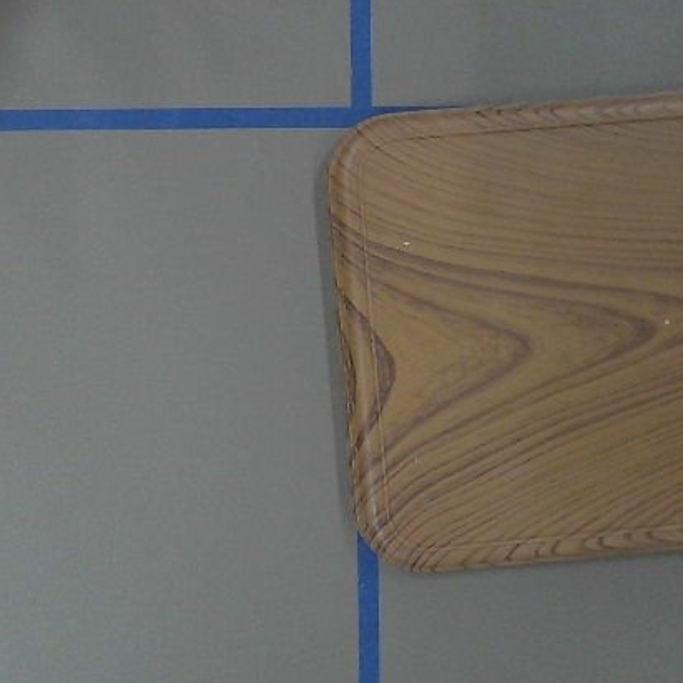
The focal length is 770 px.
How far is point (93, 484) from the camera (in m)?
0.368
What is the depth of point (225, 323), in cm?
37.0
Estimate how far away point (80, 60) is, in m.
0.371
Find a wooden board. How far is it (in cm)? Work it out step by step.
Position in the image: (554, 266)
Opposite edges: (546, 105), (579, 556)
Size in the image = √((579 - 546)² + (556 - 105)²) = 452 px
Real size ≈ 21.1 cm
Distance = focal length × real size / size in the image = 770 × 21.1 / 452 = 35.9 cm
